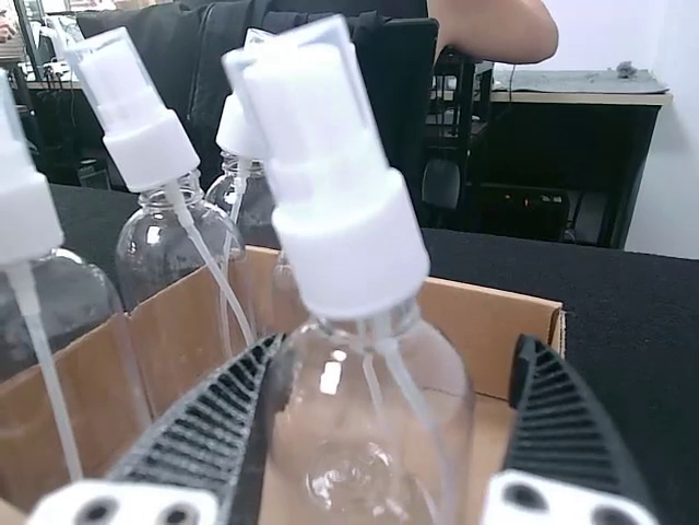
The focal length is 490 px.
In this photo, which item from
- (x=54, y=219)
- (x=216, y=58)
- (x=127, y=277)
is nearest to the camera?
(x=54, y=219)

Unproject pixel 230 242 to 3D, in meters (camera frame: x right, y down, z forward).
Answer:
(-0.037, -0.005, 0.164)

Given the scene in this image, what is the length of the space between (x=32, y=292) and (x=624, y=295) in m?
0.294

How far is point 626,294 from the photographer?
291 mm

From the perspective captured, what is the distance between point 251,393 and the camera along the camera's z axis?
0.102 meters

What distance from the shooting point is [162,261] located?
152 millimetres

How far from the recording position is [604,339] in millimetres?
255

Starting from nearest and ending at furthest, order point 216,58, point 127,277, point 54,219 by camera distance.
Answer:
point 54,219 → point 127,277 → point 216,58

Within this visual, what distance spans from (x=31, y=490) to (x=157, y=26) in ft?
1.878

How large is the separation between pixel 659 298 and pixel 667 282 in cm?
2.0

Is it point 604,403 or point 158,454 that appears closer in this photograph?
point 158,454

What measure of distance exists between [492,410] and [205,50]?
511 millimetres

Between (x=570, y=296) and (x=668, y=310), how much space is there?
5.0 cm

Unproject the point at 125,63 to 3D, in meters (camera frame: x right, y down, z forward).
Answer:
(-0.059, -0.052, 0.134)

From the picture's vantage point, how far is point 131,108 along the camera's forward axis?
0.135 meters

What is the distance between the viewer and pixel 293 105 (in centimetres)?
8.8

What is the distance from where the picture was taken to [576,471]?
0.264 feet

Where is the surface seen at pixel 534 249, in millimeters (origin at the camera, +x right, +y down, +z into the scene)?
(134, -5, 347)

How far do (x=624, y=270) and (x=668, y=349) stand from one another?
7.9 centimetres

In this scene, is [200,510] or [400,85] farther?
[400,85]

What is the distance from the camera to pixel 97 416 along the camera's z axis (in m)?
0.140

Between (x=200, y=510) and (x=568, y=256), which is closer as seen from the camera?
(x=200, y=510)

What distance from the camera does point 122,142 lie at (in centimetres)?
13.5
